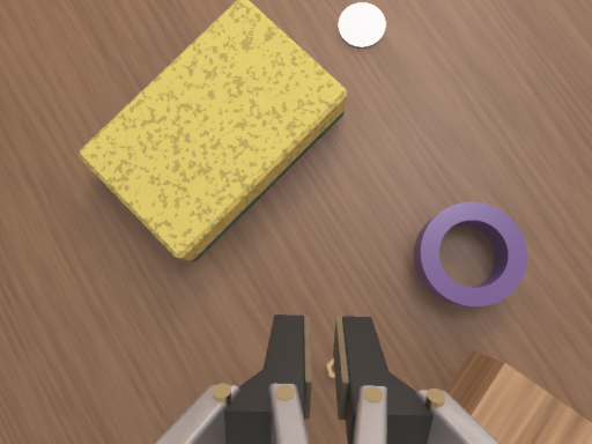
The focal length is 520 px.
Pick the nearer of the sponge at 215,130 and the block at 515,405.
block

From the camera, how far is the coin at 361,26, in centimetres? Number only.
27.9

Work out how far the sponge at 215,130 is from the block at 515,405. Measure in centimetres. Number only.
17.7

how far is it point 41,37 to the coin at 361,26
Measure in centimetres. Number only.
17.9

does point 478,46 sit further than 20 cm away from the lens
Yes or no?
Yes.

